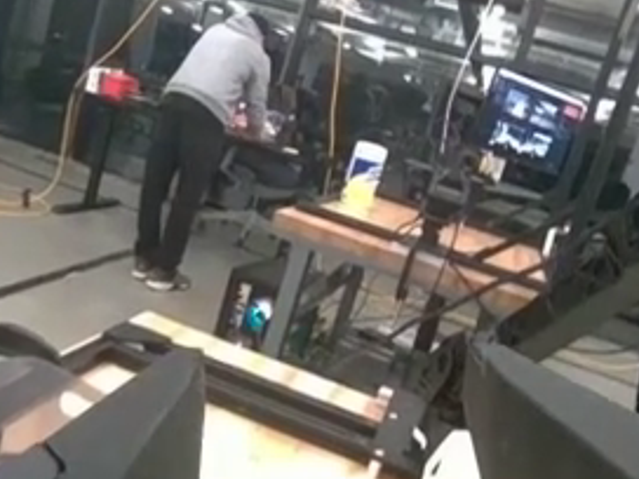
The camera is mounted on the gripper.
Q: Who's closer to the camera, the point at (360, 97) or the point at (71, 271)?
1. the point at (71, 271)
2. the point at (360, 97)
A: 1. the point at (71, 271)
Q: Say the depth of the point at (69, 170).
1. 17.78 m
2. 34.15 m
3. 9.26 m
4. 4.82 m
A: 4. 4.82 m
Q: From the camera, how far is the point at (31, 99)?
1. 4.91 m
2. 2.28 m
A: 1. 4.91 m
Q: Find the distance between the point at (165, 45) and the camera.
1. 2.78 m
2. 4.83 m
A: 2. 4.83 m
